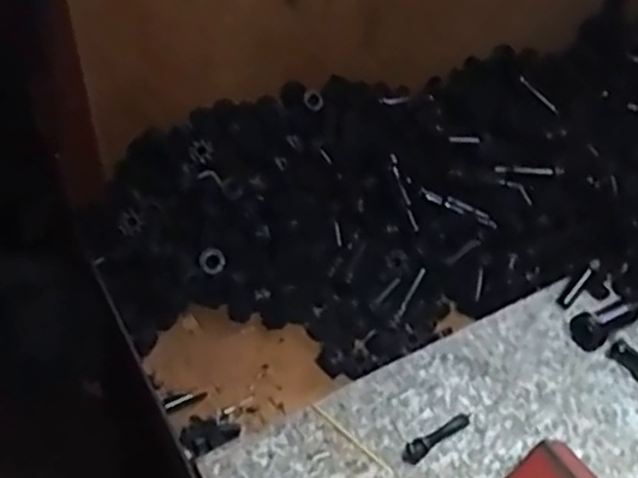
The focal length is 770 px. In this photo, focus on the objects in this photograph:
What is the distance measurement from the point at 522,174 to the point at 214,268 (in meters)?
0.250

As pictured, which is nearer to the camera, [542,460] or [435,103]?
[542,460]

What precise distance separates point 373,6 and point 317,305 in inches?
10.74

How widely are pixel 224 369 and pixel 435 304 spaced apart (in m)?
0.160

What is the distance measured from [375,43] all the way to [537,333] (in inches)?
12.12

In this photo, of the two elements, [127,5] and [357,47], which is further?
[357,47]

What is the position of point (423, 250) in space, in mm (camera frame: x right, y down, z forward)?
(79, 8, 580)

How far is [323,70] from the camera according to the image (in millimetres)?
678

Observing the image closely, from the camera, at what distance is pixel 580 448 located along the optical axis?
46.5cm

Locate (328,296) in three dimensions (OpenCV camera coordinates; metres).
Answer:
(0.007, 0.041, 0.563)

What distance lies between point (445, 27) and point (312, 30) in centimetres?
15.0

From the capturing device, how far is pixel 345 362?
0.521 m

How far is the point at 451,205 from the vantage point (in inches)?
23.41

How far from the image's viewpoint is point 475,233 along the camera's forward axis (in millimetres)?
587

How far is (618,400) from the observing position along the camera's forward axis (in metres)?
0.492

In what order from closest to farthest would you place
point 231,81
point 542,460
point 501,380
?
1. point 542,460
2. point 501,380
3. point 231,81

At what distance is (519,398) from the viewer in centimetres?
49.1

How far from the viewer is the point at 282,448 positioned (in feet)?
1.515

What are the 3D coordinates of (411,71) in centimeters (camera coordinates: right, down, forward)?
(9.0, -16.3, 73.5)

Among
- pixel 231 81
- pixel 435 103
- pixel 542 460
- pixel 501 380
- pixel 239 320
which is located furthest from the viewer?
pixel 435 103

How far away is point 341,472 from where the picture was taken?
0.452m

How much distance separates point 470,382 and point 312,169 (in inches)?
8.42

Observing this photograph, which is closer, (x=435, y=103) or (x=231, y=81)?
(x=231, y=81)
